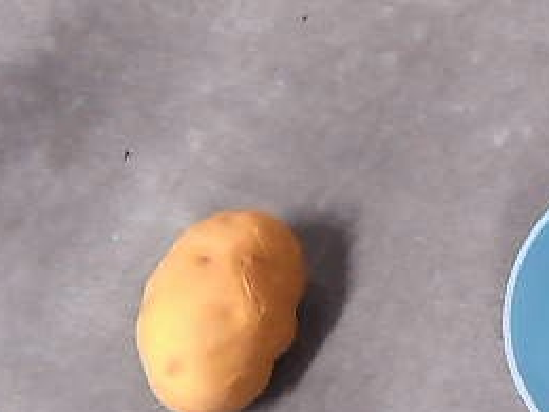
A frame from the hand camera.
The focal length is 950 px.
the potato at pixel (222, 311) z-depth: 398 mm
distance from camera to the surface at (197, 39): 556 mm
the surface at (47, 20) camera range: 629 mm
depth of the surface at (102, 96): 575 mm
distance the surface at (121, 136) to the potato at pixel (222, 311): 185 mm
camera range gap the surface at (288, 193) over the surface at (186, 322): 76 mm
